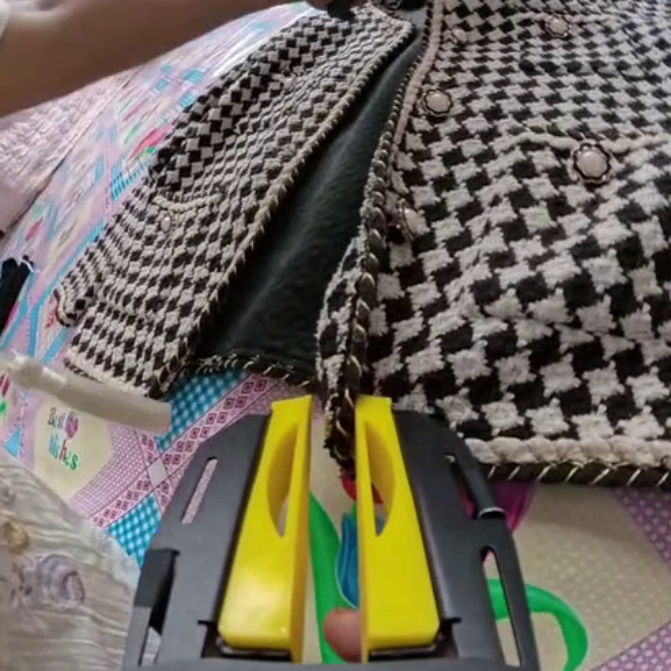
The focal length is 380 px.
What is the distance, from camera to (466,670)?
39 mm

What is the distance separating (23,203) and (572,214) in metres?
1.754

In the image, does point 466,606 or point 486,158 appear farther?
point 486,158

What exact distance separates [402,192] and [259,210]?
11.0 centimetres

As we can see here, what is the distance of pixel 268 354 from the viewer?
0.200 meters

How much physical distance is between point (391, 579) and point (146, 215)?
0.393 meters

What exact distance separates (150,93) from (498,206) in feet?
3.692

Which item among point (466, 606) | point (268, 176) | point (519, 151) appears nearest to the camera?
point (466, 606)

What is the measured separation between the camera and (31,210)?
116.8 centimetres

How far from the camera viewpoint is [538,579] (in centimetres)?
10.8

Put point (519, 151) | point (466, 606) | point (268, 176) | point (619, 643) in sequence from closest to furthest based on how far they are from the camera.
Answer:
point (466, 606), point (619, 643), point (519, 151), point (268, 176)

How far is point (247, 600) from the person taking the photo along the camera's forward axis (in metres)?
0.058

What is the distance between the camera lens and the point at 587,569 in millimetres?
102

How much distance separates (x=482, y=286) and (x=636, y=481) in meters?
0.093

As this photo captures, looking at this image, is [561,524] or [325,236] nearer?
[561,524]

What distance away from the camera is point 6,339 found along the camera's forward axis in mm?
581

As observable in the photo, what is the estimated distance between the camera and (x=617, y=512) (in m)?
0.107

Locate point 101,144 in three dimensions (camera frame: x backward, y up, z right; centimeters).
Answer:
(-89.5, 54.6, -62.4)

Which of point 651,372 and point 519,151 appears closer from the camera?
point 651,372

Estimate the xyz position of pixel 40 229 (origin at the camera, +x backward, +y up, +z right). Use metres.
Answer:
(-0.852, 0.320, -0.777)

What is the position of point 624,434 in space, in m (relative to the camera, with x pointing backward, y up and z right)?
(-0.107, -0.029, 0.100)

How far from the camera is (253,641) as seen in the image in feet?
0.169

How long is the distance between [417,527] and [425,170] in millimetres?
178
